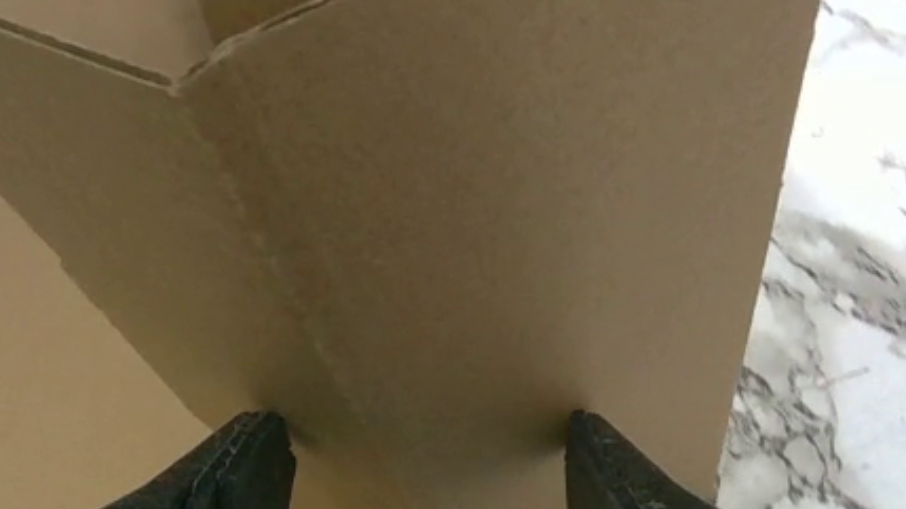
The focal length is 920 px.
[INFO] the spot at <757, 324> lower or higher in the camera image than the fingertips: higher
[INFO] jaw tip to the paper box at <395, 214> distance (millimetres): 56
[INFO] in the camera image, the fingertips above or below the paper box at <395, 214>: below
